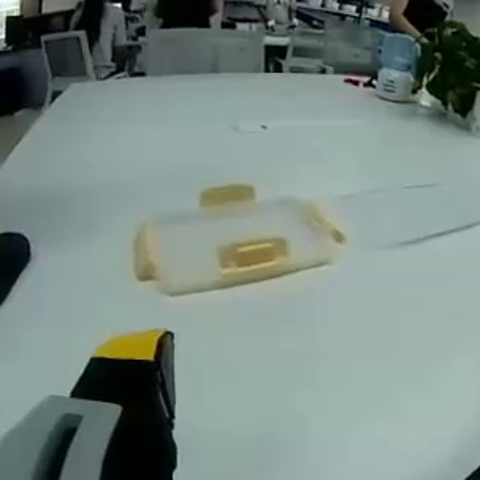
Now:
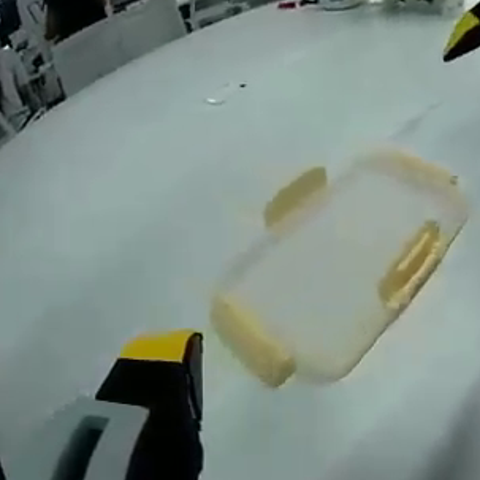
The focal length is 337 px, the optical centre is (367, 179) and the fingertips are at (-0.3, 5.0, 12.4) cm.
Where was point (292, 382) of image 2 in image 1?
[149, 283]
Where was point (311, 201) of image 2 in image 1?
[236, 206]
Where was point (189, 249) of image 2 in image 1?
[151, 200]
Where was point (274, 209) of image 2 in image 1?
[207, 198]
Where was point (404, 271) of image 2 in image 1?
[241, 254]
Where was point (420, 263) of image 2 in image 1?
[260, 260]
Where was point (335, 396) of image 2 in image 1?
[161, 302]
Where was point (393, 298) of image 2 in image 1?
[228, 269]
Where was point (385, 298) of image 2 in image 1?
[222, 265]
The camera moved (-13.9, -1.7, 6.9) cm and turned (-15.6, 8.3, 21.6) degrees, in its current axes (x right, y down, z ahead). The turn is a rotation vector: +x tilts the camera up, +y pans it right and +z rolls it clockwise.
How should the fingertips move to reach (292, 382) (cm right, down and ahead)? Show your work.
In image 1: (149, 283)
Lens distortion: too large to triangulate
Depth ≈ 15.6 cm
Right of the camera ≈ -4.1 cm
Down from the camera ≈ 11.1 cm
From the fingertips = (right, down, depth) - fingertips = (-4.1, 11.1, 15.6) - (-0.3, 5.0, 12.4) = (-3.8, 6.1, 3.2) cm
Would the fingertips close on that exact spot? no
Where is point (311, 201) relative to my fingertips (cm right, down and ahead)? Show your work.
In image 1: (236, 206)
Lens distortion: small
Corrected for the turn = (236, 206) rotated by (15.6, -8.3, -21.6) degrees = (181, 174)
Disparity in x = 181 - 311 = -130 px
Pixels from centre = 181 - 367 = -186 px
Depth = (focal length · move right - pixels from centre · move ahead) / disparity = (337 · (-13.9) - (-186) · 6.9) / (-130) = (-4684.3 - (-1283.4)) / (-130) = -3400.9 / (-130) = 26.2 cm
Right of the camera = (x - centre x) · depth / focal length = (311 - 367) · 26.2 / 337 = -4.4 cm
Down from the camera = (y - centre y) · depth / focal length = (201 - 179) · 26.2 / 337 = 1.7 cm
From the fingertips = (right, down, depth) - fingertips = (-4.4, 1.7, 26.2) - (-0.3, 5.0, 12.4) = (-4.1, -3.3, 13.8) cm
Would the fingertips close on that exact spot? no
